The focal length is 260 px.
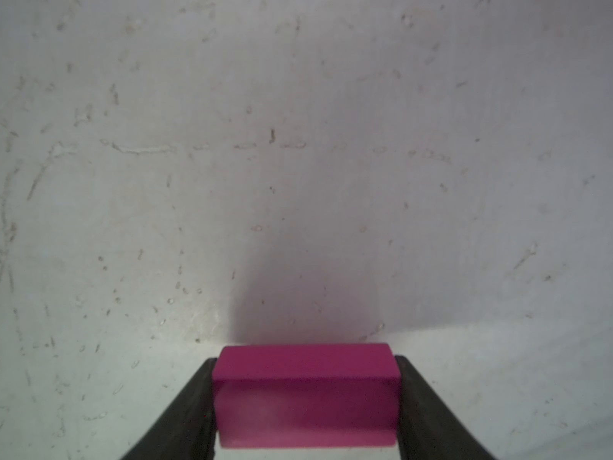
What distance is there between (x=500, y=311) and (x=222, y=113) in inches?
5.23

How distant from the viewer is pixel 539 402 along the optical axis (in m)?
0.125

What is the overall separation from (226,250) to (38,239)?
0.225 ft

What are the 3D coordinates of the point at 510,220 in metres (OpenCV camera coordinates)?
(0.079, -0.004, 0.101)

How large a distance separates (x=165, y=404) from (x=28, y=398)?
5.7 cm

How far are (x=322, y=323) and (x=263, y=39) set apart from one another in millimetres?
99

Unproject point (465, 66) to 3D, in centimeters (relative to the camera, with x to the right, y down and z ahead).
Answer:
(5.4, -5.2, 8.7)

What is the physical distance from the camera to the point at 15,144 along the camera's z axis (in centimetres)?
8.5

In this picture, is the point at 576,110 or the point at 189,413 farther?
the point at 576,110

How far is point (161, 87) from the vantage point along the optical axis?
83 mm

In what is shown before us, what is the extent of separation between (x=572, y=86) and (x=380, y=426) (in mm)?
127

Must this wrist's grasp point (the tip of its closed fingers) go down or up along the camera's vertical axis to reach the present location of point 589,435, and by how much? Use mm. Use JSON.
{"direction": "down", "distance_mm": 46}

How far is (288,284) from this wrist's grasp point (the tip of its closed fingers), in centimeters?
3.1

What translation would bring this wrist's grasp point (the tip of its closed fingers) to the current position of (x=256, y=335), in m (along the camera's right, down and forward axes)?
(-0.020, -0.008, 0.012)

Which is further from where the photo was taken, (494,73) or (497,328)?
(497,328)

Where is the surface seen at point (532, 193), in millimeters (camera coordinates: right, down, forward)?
(86, -13, 99)

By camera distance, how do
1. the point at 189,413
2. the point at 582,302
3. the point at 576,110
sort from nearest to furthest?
the point at 189,413, the point at 576,110, the point at 582,302

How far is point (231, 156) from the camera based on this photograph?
0.090m

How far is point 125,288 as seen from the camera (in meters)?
0.100

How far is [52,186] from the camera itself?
0.089m

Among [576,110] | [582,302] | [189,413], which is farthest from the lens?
[582,302]

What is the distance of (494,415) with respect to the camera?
0.126 metres

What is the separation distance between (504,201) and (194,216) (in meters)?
0.117

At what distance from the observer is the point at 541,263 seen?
0.107 meters

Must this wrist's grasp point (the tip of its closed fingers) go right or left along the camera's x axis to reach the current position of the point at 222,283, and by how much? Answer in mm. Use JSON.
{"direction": "left", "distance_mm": 33}

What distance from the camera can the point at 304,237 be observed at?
0.324 feet

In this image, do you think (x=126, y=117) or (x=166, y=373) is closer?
(x=126, y=117)
